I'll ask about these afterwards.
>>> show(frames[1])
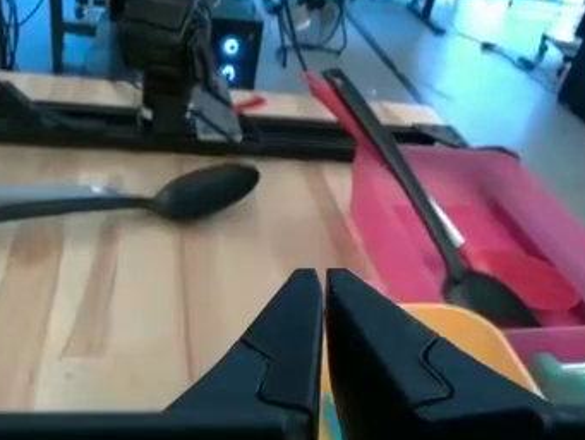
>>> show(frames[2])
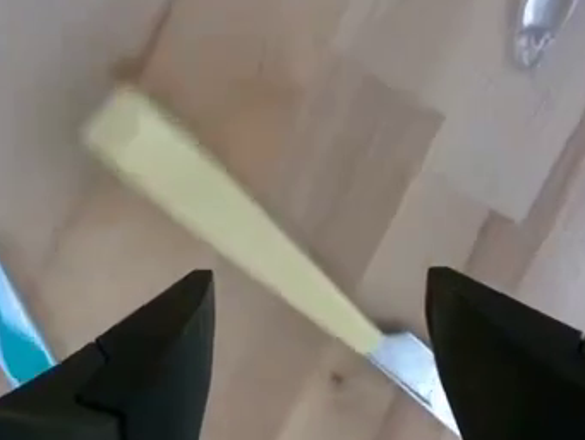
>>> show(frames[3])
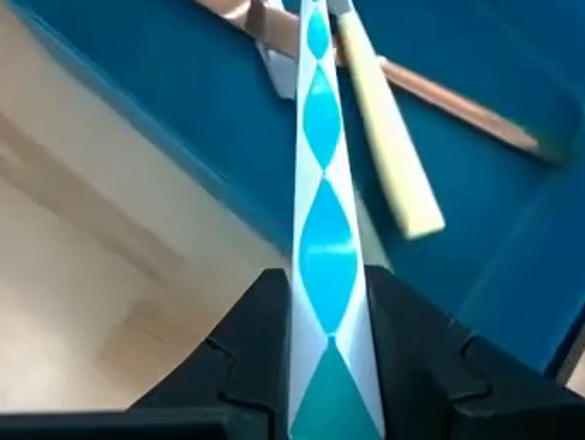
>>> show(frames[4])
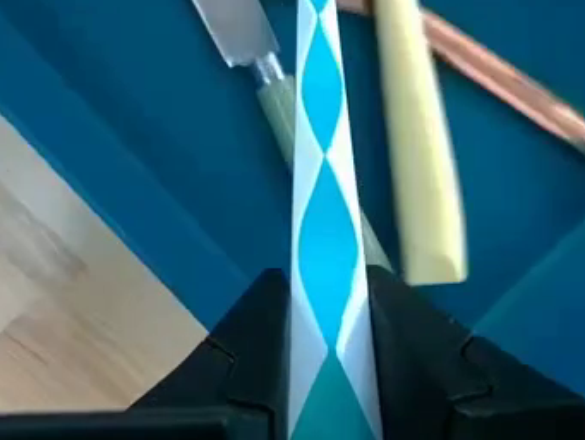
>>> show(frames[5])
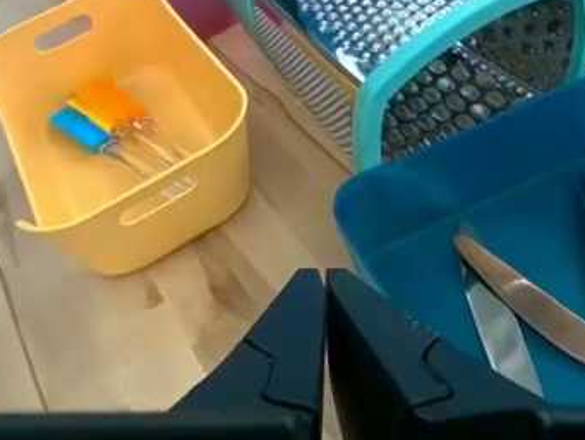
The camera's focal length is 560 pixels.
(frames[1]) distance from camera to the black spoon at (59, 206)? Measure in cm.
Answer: 48.3
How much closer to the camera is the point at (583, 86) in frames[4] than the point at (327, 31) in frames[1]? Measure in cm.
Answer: 331.7
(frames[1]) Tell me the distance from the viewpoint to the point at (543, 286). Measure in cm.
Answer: 50.7
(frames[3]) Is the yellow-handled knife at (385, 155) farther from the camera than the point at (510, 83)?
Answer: no
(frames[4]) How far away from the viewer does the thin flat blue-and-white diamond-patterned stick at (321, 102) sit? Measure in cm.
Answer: 11.4
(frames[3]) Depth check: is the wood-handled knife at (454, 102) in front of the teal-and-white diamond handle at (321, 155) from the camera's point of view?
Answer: no
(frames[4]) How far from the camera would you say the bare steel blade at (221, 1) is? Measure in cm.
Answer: 17.4
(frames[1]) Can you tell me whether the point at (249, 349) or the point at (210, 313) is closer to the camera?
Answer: point at (249, 349)
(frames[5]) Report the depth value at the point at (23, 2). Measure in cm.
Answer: 57.0
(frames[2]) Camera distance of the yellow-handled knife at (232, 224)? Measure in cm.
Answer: 16.8
